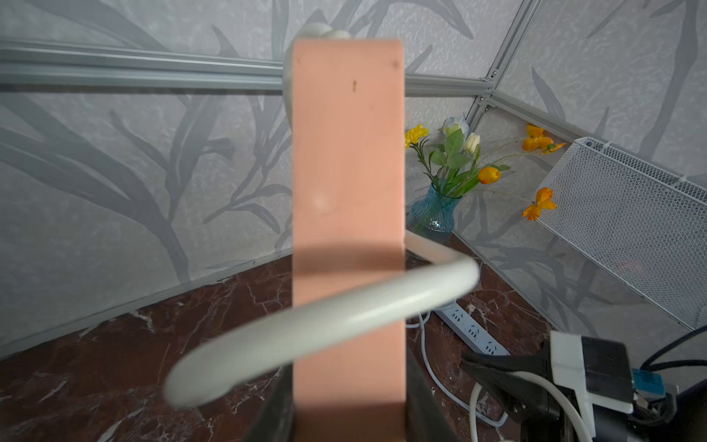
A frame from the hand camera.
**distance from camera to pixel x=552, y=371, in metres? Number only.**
0.233

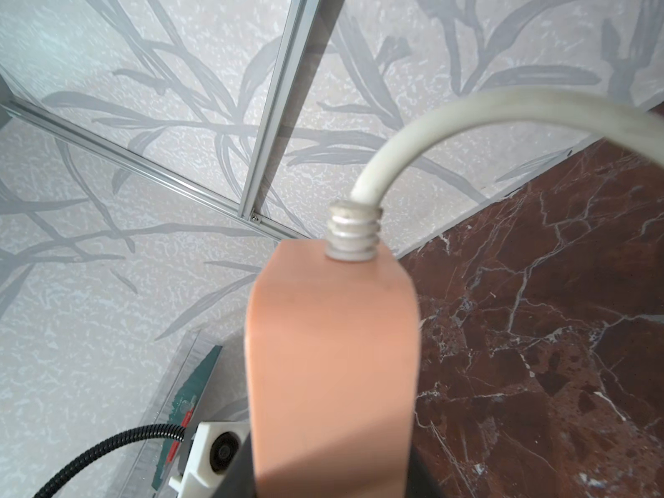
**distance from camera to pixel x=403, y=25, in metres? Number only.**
0.348

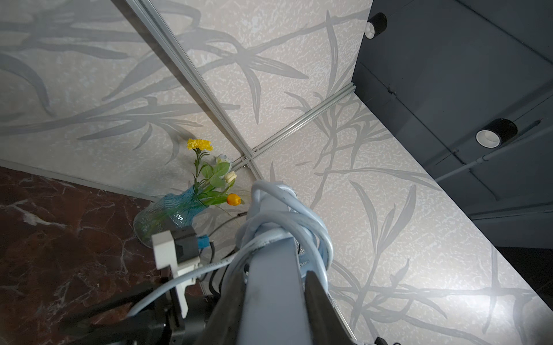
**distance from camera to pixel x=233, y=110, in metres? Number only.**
0.642

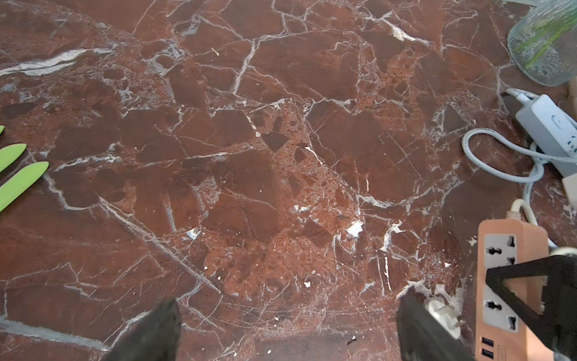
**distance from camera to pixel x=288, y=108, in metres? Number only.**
0.332

